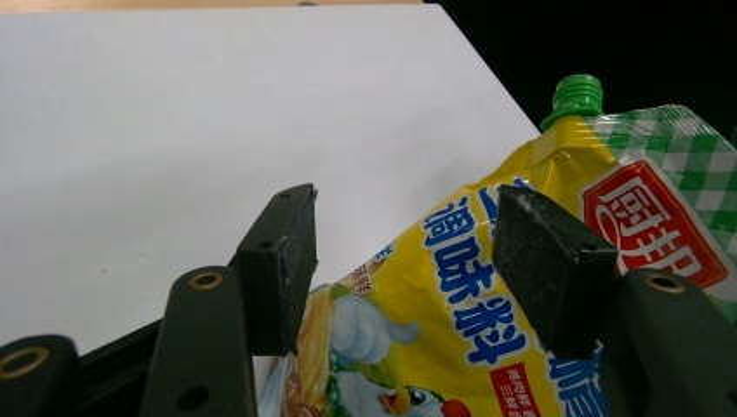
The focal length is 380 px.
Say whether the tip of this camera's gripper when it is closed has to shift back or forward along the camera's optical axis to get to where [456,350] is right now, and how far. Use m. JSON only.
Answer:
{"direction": "forward", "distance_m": 0.022}

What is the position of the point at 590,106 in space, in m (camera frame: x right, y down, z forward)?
(0.080, -0.036, 0.134)

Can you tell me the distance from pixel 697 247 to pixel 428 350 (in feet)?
0.285

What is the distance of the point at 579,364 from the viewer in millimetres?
116

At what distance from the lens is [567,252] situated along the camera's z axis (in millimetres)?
71

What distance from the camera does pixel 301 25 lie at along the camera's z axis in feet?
1.172

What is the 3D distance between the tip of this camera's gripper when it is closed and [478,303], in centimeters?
4.6

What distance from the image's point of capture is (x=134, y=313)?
181 mm

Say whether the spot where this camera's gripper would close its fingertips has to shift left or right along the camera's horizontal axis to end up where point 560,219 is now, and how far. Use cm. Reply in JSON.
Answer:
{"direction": "right", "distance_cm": 3.1}

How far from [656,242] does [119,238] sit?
0.744 feet

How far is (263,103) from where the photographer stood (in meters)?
0.287

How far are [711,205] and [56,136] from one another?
278mm

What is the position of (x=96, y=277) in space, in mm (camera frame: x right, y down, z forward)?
(-130, 33, 179)

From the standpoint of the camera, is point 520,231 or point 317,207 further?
point 317,207

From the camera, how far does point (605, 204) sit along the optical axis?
118 millimetres

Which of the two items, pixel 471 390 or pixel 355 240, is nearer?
pixel 471 390

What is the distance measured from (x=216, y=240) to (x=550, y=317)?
0.621 feet

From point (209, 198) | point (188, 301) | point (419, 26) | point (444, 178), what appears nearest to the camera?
point (188, 301)

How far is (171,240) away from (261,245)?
0.157 m

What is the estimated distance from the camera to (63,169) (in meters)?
0.193

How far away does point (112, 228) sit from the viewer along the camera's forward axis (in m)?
0.192

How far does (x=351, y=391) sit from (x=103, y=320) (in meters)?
0.121

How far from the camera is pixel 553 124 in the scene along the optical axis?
0.466 ft

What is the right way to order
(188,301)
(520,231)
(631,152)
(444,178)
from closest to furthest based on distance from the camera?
(188,301), (520,231), (631,152), (444,178)

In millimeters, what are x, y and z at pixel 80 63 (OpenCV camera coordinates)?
(-172, -87, 224)

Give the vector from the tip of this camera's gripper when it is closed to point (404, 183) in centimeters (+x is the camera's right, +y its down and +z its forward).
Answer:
(2.2, -2.8, 22.0)

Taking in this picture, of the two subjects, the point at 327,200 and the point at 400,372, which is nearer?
the point at 400,372
